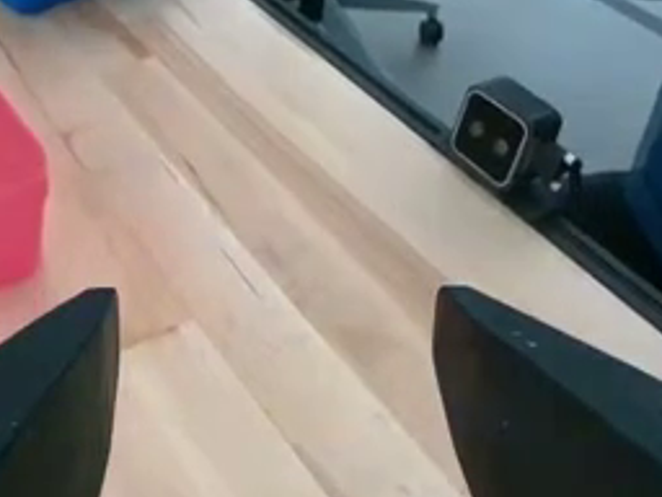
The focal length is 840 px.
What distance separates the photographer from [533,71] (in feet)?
6.790

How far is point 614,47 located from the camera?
218.1 cm

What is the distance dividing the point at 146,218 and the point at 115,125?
3.21 inches

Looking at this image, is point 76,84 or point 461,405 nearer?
point 461,405

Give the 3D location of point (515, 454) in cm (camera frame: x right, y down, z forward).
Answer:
(1.8, 2.1, 9.1)

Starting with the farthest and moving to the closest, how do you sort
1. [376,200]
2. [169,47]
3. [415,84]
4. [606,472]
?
[415,84] → [169,47] → [376,200] → [606,472]

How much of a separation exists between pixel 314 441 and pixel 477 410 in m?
0.270

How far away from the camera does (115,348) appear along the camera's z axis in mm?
99

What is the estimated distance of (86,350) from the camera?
84 millimetres

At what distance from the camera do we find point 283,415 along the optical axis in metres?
0.366

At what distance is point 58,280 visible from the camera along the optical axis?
1.305 feet

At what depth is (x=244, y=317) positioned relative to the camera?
39.9 cm

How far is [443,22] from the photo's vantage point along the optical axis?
7.124 feet

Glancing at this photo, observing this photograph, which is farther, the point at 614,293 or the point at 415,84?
the point at 415,84

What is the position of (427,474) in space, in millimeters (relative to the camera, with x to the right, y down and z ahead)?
(37, 90, 357)

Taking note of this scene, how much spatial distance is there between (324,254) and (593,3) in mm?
2106

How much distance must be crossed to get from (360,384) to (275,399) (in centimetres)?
3.9

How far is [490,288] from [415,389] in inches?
2.96

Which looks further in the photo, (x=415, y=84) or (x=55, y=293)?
(x=415, y=84)

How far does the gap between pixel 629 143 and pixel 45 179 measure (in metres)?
1.751

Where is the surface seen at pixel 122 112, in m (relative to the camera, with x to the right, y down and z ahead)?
(-0.127, -0.082, 0.493)

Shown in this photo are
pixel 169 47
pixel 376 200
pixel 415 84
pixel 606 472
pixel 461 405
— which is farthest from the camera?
pixel 415 84

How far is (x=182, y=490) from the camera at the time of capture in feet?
1.099
